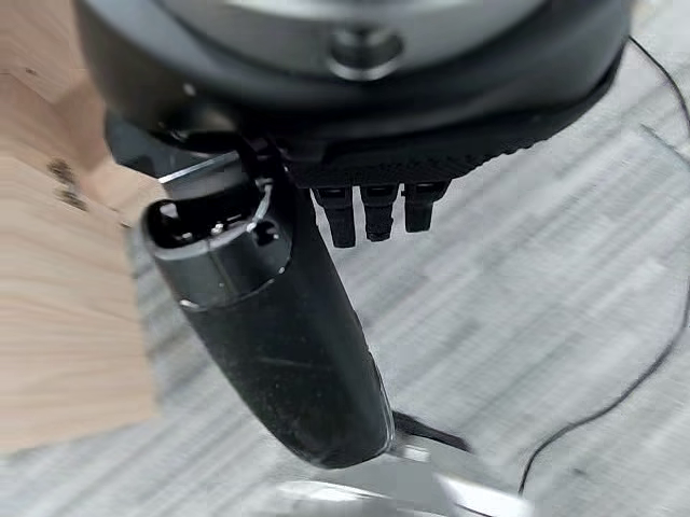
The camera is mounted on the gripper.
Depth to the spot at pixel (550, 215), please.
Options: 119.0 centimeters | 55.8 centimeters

55.8 centimeters

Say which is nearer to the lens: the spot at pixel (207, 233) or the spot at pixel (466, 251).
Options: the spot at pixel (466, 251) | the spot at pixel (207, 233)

the spot at pixel (207, 233)

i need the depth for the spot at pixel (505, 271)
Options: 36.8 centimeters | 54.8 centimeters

54.8 centimeters

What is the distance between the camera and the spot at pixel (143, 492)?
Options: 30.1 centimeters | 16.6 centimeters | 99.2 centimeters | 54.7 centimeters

54.7 centimeters

